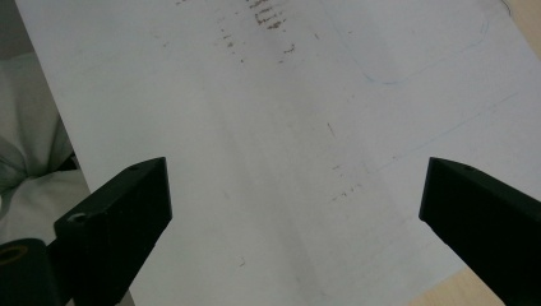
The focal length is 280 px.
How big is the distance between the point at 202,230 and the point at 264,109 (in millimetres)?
135

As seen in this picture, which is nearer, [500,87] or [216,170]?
[216,170]

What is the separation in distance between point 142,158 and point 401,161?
0.859ft

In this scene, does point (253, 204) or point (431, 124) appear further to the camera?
point (431, 124)

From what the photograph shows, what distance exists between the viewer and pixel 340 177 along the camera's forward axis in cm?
27.9

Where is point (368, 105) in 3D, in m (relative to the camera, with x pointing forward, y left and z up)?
(0.296, -0.105, 0.051)

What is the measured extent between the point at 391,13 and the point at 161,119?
0.28 m

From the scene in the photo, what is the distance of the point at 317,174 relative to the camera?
0.28 meters

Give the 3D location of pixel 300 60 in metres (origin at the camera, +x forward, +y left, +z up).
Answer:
(0.301, -0.033, 0.100)

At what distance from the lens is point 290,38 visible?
0.999ft

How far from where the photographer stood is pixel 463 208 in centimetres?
8.0

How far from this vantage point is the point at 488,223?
7.3 cm

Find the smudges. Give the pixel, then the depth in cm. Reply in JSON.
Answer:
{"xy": [268, 15], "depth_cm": 30.8}

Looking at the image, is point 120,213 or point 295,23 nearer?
point 120,213

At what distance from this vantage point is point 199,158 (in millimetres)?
274

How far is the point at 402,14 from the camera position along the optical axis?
32.0 cm

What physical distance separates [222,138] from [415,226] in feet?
0.69

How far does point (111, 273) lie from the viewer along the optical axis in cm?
6.2
